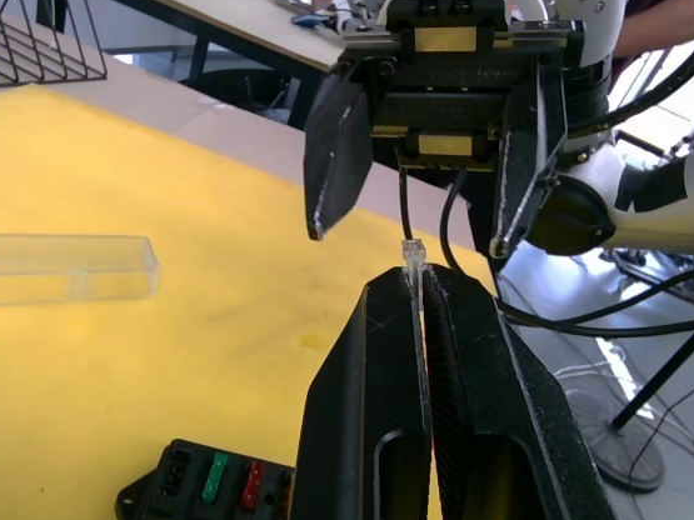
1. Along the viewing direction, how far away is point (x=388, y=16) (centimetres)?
15.4 cm from the camera.
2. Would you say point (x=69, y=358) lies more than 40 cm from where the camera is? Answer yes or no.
No
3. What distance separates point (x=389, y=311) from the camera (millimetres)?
Looks like 77 mm.
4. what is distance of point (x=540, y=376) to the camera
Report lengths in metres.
Approximately 0.066 m.
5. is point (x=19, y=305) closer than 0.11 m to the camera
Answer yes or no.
No
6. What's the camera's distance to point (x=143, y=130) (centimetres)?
Depth: 49.7 cm.
